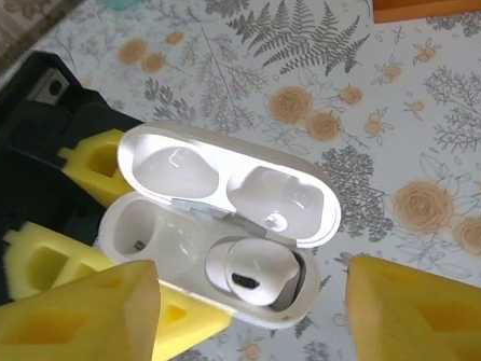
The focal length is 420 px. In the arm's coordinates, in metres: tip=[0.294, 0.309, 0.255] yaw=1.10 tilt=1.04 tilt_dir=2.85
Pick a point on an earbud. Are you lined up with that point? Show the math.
Earbud: at (250, 276)
Going straight down, the gripper lands at: (263, 287)
Gap right in the image ≈ -0.003 m
Gap up in the image ≈ 0.003 m
Image right, in the arm's axes = (cos(yaw), sin(yaw)) = (cos(1.10), sin(1.10)) = (0.454, 0.891)
Image up, in the arm's axes = (-sin(yaw), cos(yaw)) = (-0.891, 0.454)
Move = gap right × image right + gap up × image up = -0.003 × (0.454, 0.891) + 0.003 × (-0.891, 0.454) = (-0.004, -0.001) m
Goal = tip + move = (0.294, 0.309) + (-0.004, -0.001) = (0.290, 0.308) m
Length of the move = √((-0.004)² + (-0.001)²) = 0.004 m
Lined up (within 0.02 m)? 0.004 < 0.02, so yes
